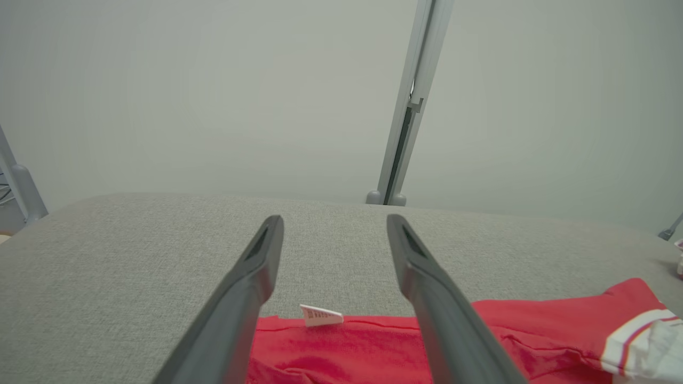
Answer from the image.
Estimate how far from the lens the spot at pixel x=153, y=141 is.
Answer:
65.1 cm.
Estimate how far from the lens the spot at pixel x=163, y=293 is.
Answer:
22.4 cm.
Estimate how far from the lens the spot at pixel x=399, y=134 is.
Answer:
69.2 cm.
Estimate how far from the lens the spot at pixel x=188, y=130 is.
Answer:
64.5 cm.
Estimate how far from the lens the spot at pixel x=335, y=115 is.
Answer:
65.4 cm.
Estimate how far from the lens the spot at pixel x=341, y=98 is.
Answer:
63.6 cm.
